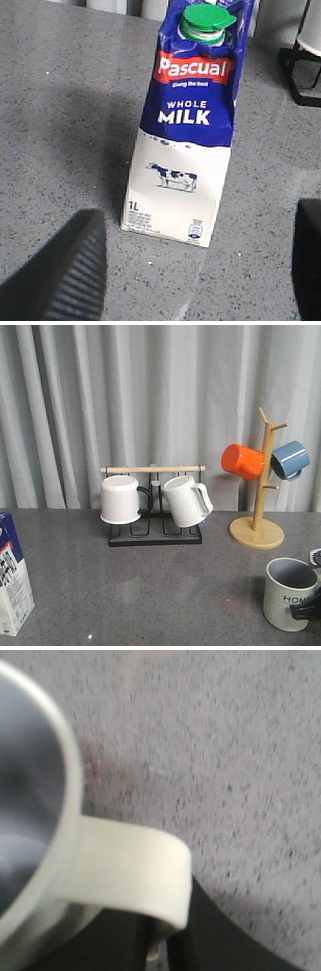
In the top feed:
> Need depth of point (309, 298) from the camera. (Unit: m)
about 0.103 m
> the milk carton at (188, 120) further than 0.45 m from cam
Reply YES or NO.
NO
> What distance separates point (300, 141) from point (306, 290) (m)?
about 0.485 m
